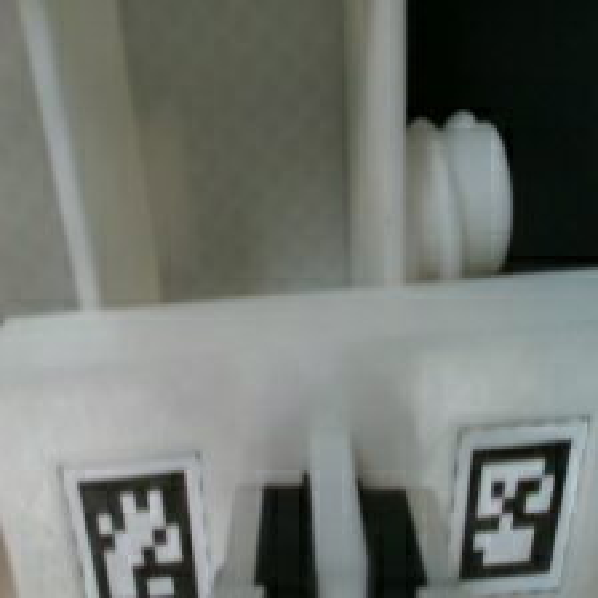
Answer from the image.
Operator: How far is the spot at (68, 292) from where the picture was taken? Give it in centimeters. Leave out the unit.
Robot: 12.6
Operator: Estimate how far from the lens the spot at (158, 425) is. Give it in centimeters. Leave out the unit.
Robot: 7.0
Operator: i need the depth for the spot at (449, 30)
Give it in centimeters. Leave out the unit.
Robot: 11.9
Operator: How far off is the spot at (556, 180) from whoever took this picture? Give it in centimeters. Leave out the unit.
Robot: 13.2
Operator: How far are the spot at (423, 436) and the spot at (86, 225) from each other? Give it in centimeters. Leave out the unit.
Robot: 6.5
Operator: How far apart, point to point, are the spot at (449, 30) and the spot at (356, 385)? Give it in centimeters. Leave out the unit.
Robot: 7.7
